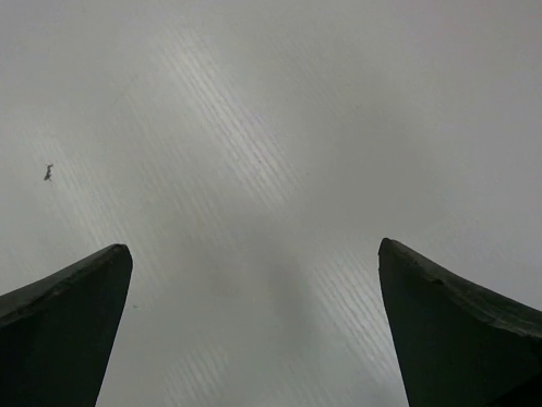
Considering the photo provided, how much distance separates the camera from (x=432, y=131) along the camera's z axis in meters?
0.310

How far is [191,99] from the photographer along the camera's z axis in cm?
31.4

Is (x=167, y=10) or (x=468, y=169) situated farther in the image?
(x=167, y=10)

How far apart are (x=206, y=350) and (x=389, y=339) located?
0.122 meters

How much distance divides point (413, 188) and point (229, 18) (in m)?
0.186

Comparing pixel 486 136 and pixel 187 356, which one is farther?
pixel 486 136

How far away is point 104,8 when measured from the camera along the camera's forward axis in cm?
32.6

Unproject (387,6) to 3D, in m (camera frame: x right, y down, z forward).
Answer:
(0.089, -0.151, 0.325)

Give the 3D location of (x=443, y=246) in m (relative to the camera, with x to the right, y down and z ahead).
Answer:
(0.118, 0.029, 0.297)

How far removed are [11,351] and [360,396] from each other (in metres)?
0.248

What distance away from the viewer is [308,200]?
302mm

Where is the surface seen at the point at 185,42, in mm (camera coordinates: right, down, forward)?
(-64, -121, 321)

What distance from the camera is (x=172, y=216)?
11.85 inches

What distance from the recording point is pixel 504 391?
70 millimetres

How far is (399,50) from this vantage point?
0.320 metres

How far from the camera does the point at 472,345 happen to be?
81 millimetres

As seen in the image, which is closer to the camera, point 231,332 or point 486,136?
point 231,332

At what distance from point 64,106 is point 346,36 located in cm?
21.5

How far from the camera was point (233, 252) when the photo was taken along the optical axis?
29.7 cm
